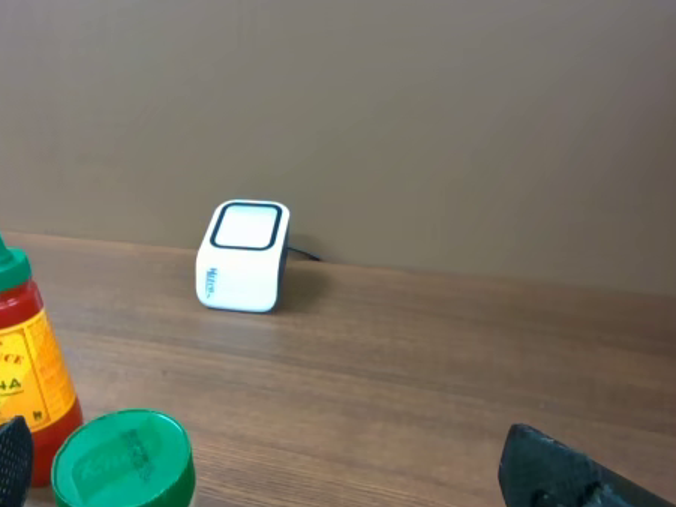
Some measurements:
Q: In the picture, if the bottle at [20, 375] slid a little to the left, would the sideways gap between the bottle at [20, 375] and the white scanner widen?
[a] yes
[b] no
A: a
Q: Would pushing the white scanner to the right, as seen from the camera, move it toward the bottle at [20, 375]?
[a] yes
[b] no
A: b
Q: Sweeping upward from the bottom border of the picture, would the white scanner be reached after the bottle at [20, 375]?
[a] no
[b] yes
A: b
